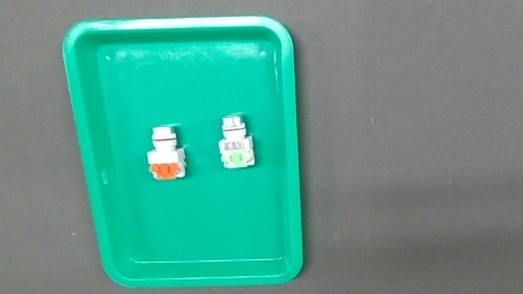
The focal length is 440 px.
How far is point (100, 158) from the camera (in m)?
0.54
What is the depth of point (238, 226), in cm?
58.3
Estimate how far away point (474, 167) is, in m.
0.56
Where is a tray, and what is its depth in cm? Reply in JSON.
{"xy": [217, 226], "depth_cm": 58.3}
